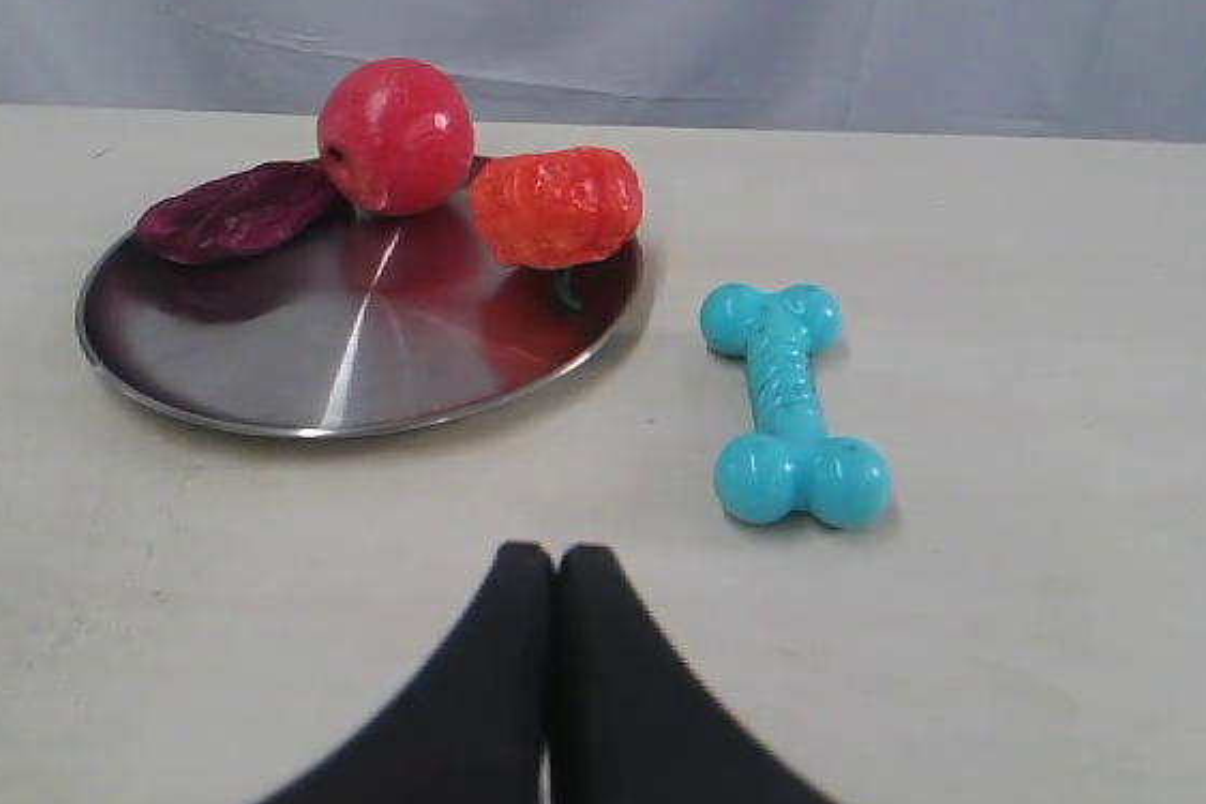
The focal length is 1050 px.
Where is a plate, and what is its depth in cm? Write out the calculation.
Position in the image: (373, 324)
Edges: (87, 354), (640, 289)
Apparent span = sqrt((640 - 87)^2 + (354 - 289)^2) = 557 px
Physical span ≈ 24.4 cm
Distance from the camera = focal length * physical span / apparent span = 1050 * 24.4 / 557 = 46.0 cm
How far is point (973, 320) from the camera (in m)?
0.481
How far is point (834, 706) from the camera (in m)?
0.315
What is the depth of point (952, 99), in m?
1.007
